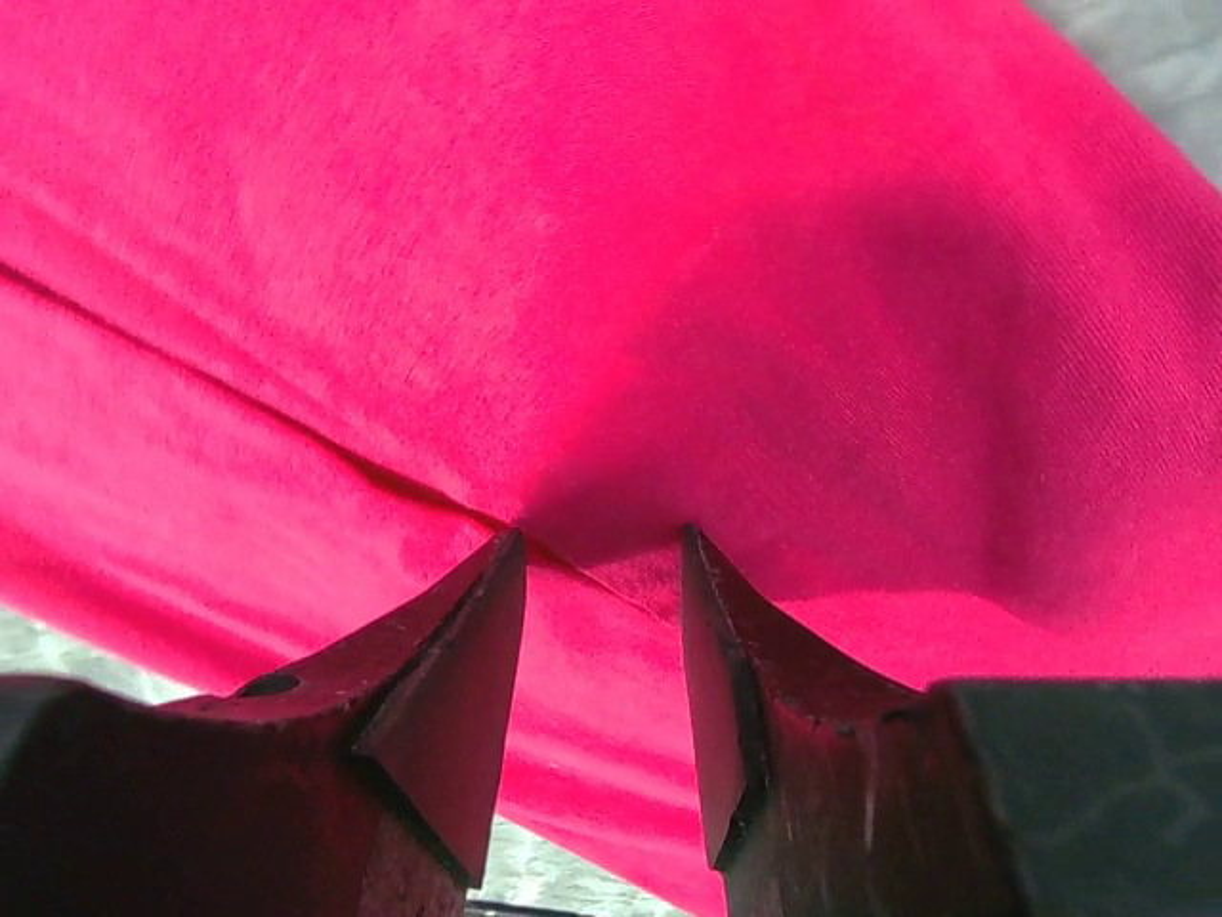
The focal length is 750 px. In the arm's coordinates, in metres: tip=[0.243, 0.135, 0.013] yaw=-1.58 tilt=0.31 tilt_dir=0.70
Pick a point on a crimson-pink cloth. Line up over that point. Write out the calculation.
Crimson-pink cloth: pixel (842, 285)
Going straight down, the gripper lands at: (601, 543)
Error right in the picture ≈ 0.037 m
Error up in the picture ≈ 0.057 m
Picture right, in the arm's axes = (cos(yaw), sin(yaw)) = (cos(-1.58), sin(-1.58)) = (-0.009, -1.000)
Picture up, in the arm's axes = (-sin(yaw), cos(yaw)) = (1.000, -0.009)
Move = error right * picture right + error up * picture up = 0.037 * (-0.009, -1.000) + 0.057 * (1.000, -0.009) = (0.057, -0.038) m
Target = tip + move = (0.243, 0.135) + (0.057, -0.038) = (0.300, 0.097) m
Length of the move = sqrt(0.057^2 + (-0.038)^2) = 0.069 m
Lined up before the move (within 0.02 m)? 0.069 >= 0.02, so no
